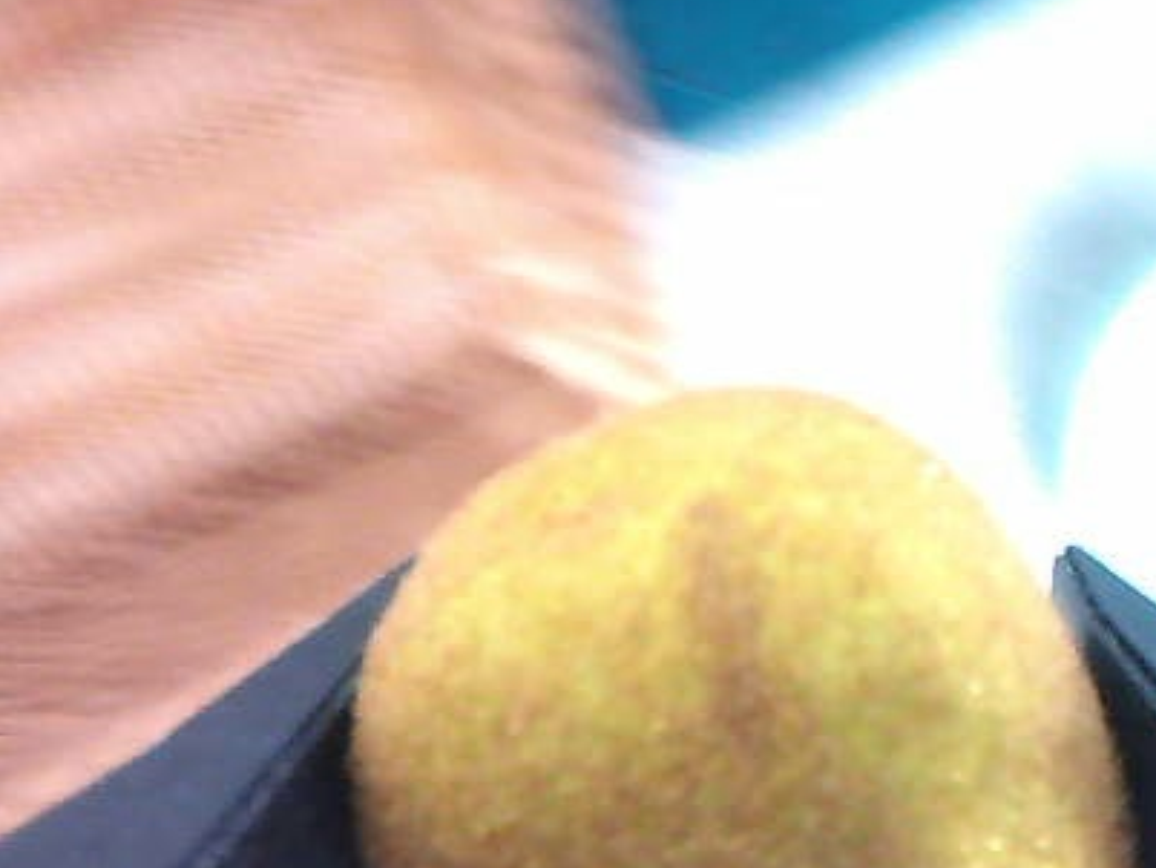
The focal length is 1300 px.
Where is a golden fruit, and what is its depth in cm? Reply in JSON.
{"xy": [749, 691], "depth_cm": 8.2}
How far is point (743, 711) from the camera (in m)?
0.081
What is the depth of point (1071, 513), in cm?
30.7
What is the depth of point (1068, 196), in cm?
30.1
